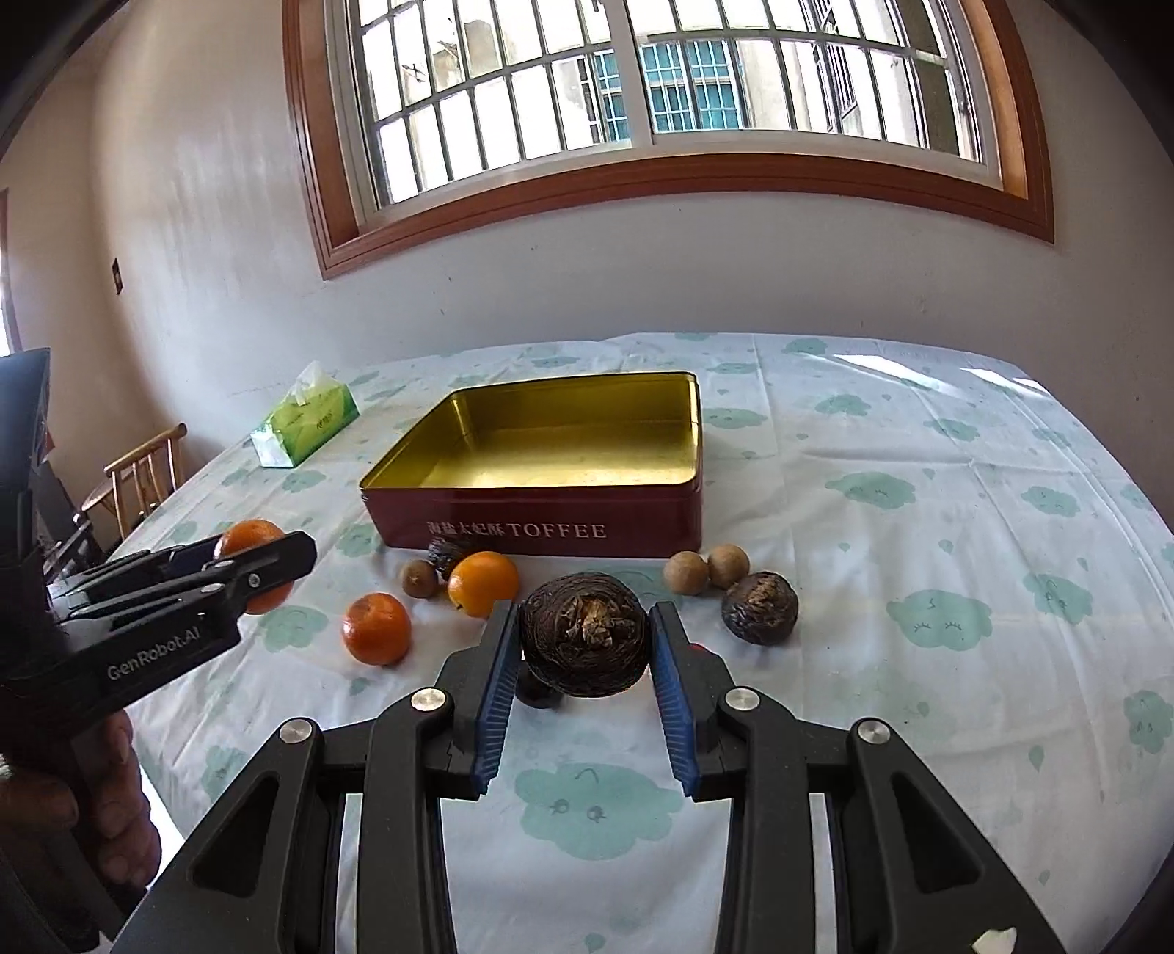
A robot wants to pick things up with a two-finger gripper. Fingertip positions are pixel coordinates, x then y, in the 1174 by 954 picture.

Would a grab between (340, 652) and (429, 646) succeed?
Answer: Yes

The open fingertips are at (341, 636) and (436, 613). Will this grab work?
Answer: Yes

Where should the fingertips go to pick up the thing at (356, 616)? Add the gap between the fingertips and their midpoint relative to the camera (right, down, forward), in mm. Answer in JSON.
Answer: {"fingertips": [[341, 671], [427, 609]], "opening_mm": 64, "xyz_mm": [-114, 79, 229]}

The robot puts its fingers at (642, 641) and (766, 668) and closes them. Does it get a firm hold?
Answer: No

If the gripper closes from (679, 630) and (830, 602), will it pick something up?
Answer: Yes

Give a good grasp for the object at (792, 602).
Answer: [[700, 606], [816, 624]]

